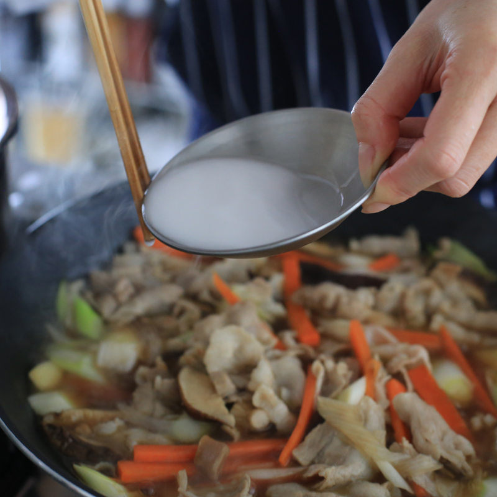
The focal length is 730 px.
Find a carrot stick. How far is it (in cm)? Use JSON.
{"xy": [192, 450], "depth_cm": 28.9}
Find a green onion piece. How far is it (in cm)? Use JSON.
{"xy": [75, 362], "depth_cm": 33.0}
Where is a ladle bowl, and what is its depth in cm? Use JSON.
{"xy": [288, 150], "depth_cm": 31.8}
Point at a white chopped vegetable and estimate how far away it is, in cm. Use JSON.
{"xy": [372, 443], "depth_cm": 28.2}
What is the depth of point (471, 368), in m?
0.331
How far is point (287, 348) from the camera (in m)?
0.333
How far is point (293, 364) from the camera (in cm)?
31.9
